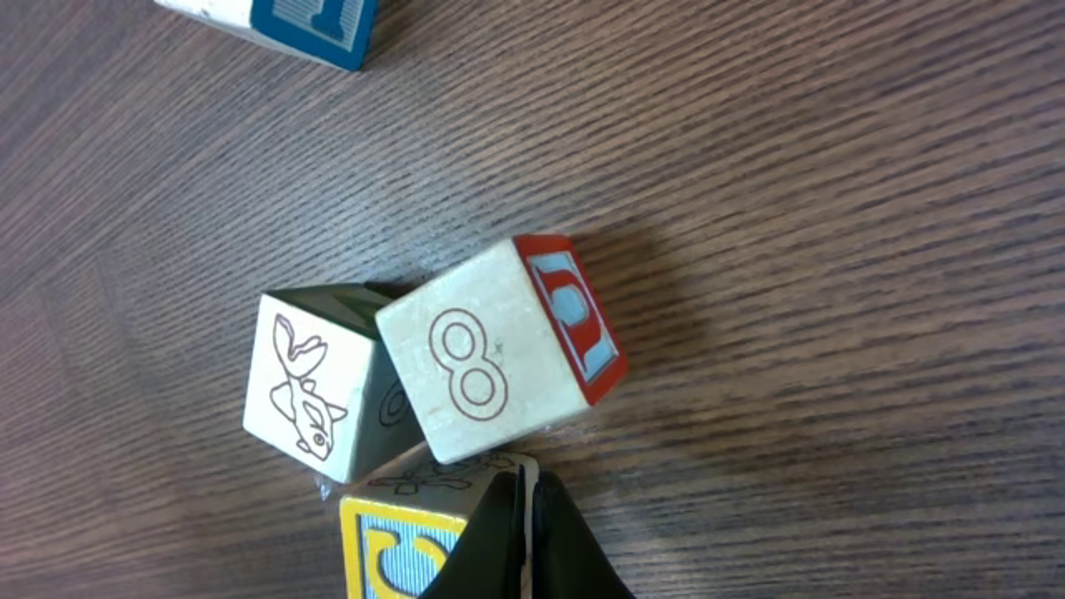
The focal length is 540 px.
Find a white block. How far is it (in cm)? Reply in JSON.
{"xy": [505, 350], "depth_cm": 8.5}
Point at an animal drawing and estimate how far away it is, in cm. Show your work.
Position in the image: (312, 415)
Edges: (282, 317), (325, 458)
Size in the image = √((325 − 282)² + (458 − 317)²) = 147 px
True size ≈ 2.8 cm
Depth = focal length × true size / size in the image = 540 × 2.8 / 147 = 10.3 cm
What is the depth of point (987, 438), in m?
0.086
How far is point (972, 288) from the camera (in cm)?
8.5
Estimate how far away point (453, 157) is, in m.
0.119
